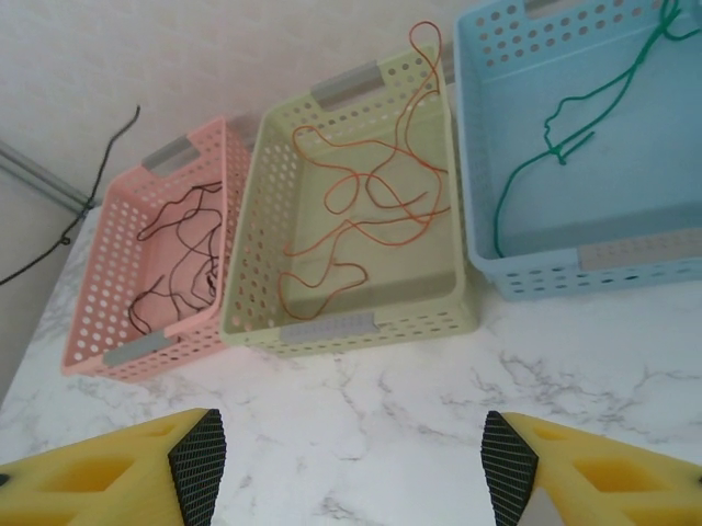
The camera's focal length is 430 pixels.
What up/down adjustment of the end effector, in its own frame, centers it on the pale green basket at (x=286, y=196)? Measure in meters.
The gripper should go 0.073 m down.
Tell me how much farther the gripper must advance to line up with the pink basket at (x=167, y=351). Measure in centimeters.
The pink basket at (x=167, y=351): 28.8 cm.
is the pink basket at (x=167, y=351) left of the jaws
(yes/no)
yes
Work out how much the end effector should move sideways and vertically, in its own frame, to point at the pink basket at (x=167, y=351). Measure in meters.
It's 0.190 m to the left and 0.198 m down.
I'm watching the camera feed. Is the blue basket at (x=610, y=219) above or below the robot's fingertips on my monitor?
The blue basket at (x=610, y=219) appears above the robot's fingertips in the image.
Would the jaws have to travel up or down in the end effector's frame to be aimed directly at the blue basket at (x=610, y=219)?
Move down.
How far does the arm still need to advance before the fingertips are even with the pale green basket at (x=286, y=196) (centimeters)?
41.6 cm from the fingertips.
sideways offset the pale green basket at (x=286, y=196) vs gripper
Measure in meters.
Should be 0.078 m to the left.
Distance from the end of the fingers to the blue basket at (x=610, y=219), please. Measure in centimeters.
approx 32.8 cm
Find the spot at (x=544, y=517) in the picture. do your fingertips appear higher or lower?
The fingertips are higher in the picture.
